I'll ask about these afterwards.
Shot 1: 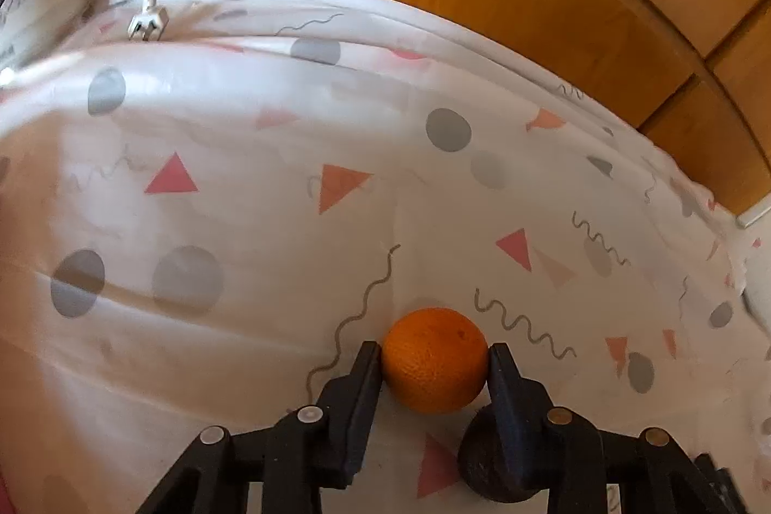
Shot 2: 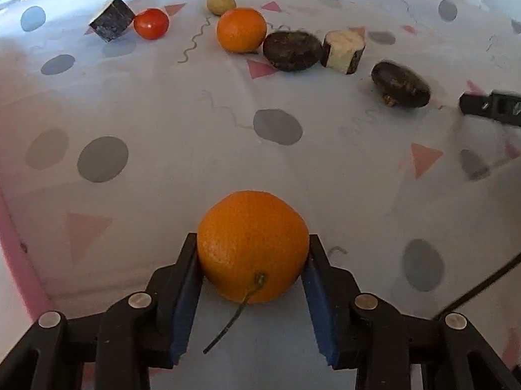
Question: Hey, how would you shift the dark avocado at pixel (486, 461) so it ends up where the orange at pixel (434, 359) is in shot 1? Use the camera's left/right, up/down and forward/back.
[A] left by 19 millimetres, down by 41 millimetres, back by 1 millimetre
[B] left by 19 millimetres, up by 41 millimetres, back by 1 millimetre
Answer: [B] left by 19 millimetres, up by 41 millimetres, back by 1 millimetre

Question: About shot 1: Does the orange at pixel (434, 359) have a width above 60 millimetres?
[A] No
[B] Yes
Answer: [A] No

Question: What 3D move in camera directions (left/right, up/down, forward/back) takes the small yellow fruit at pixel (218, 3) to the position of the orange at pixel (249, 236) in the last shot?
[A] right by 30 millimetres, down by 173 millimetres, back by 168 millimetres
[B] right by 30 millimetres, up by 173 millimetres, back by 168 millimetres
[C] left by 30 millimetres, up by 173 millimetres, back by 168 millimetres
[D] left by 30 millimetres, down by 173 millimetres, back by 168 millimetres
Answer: [A] right by 30 millimetres, down by 173 millimetres, back by 168 millimetres

